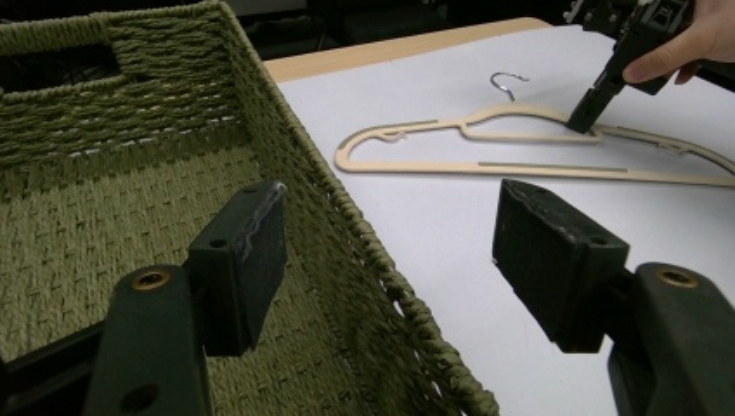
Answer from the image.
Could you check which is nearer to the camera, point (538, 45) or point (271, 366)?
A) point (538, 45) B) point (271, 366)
B
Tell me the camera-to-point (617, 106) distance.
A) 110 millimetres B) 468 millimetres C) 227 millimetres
B
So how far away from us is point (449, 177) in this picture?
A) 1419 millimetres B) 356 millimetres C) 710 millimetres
B
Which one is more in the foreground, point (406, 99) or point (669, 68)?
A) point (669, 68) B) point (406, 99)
A
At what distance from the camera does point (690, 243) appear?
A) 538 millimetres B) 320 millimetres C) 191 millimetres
B
